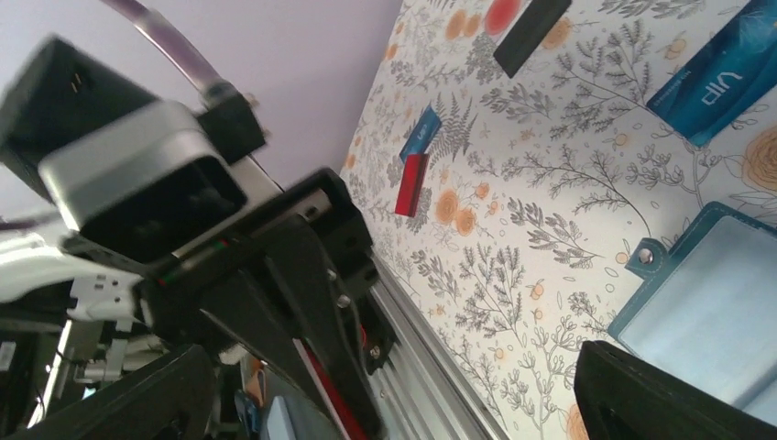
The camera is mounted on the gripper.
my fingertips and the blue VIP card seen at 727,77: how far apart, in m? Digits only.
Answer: 0.283
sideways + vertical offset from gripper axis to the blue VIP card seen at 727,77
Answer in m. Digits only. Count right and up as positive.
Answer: (0.202, 0.050)
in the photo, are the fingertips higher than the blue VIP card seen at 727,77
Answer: no
